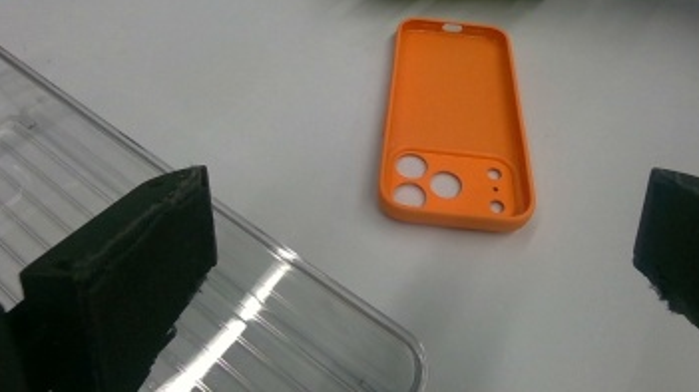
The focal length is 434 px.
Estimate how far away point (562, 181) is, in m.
0.232
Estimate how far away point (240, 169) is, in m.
0.223
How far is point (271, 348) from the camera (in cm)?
17.1
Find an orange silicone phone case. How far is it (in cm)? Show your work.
Location: (458, 118)
Edge pixels: (386, 118), (525, 131)
Span in the image = √((525 - 386)² + (131 - 118)²) = 140 px
True span ≈ 7.8 cm
Depth = focal length × true span / span in the image = 434 × 7.8 / 140 = 24.2 cm
